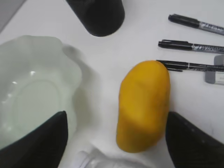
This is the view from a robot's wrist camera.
[request] How far away is the pen holder located at <99, 15> from the hand's fingertips?
[reply] ~19.2 cm
